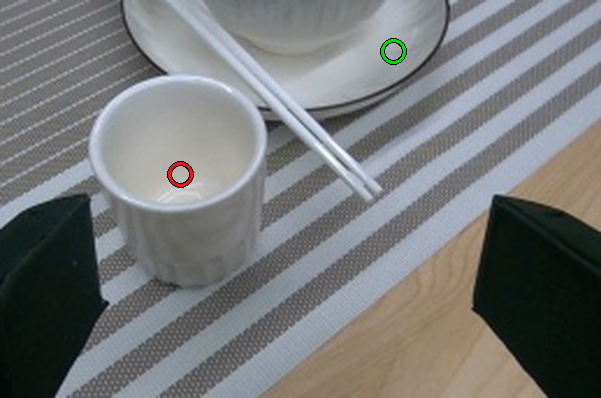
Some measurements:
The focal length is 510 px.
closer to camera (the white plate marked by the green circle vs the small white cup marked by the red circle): small white cup
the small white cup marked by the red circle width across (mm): 57
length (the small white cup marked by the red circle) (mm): 86
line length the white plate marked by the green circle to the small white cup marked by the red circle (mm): 146
